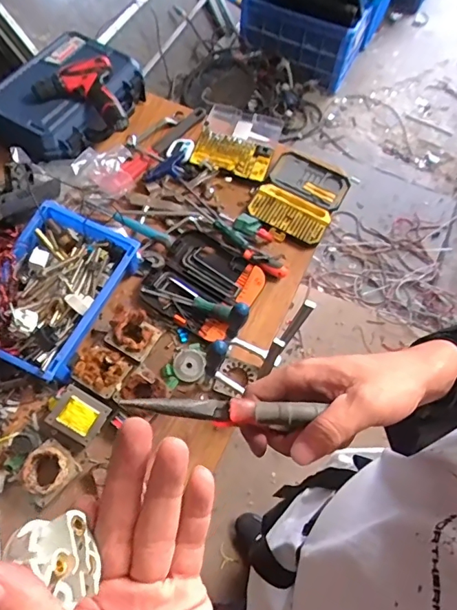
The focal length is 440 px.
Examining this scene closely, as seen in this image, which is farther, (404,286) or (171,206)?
(404,286)

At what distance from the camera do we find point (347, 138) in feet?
8.20

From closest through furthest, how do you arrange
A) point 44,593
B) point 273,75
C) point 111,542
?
point 44,593 < point 111,542 < point 273,75

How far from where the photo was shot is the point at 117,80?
1.09 m

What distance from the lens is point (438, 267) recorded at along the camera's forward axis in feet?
6.66

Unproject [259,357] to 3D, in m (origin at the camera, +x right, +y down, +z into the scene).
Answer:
(0.060, 0.102, 0.865)

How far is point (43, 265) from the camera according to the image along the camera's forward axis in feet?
2.80

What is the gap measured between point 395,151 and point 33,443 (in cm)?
248.4

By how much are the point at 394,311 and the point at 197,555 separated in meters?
1.81

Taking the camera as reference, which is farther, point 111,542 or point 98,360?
point 98,360

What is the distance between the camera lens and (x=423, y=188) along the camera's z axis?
7.952 feet

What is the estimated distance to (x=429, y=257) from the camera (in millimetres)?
2069

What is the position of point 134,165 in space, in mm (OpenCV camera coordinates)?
(-228, -338, 1078)

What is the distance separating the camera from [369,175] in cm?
238.1

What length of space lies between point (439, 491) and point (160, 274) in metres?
0.70

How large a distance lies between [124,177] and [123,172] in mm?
15

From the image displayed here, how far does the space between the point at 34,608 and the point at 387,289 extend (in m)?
1.97

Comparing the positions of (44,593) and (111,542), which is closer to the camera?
(44,593)

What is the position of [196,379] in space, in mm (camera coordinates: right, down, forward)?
(-62, 144, 859)

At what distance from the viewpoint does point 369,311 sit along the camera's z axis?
6.103 feet

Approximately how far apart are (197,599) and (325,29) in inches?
113.16

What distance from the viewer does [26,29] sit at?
1.69 metres

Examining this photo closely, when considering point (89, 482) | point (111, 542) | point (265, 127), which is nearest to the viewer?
point (111, 542)
